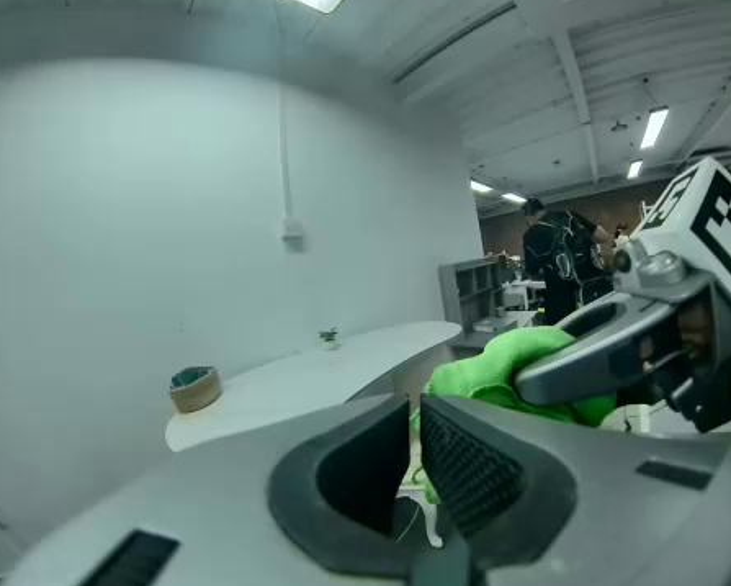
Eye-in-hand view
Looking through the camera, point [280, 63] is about 1.08 meters away.
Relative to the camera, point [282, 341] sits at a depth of 1.13 meters.
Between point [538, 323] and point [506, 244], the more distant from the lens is point [506, 244].
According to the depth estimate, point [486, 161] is 3.36 meters from the camera.
